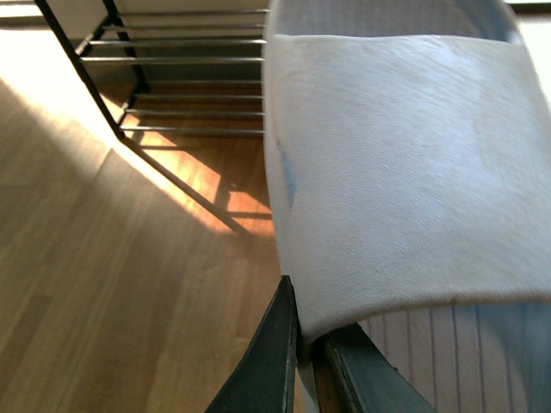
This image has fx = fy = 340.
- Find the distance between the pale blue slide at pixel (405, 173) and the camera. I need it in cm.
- 7.5cm
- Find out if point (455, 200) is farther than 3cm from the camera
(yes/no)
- yes
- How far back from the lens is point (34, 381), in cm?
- 52.1cm
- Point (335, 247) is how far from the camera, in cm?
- 7.1cm
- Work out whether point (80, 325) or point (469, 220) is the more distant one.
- point (80, 325)
